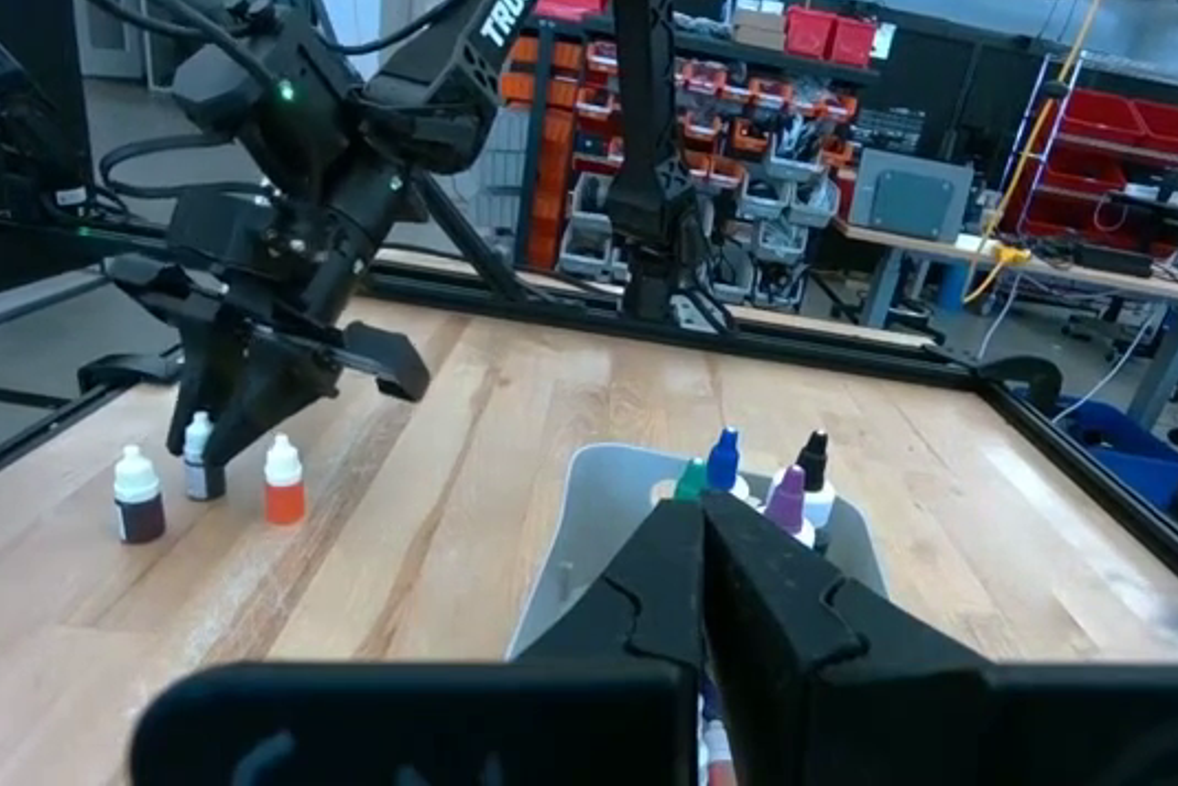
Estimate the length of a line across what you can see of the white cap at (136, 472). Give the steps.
Physical size: about 2.6 cm
Edges: (136, 448), (136, 503)
Apparent size = 503 - 448 = 55 px
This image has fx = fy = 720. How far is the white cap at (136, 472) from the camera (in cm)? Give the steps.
Depth = focal length * physical size / apparent size = 720 * 2.6 / 55 = 34.0 cm
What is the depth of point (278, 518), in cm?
37.6
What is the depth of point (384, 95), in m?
0.406
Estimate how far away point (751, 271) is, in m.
2.249
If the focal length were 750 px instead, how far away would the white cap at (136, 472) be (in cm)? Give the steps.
Depth = focal length * physical size / apparent size = 750 * 2.6 / 55 = 35.5 cm
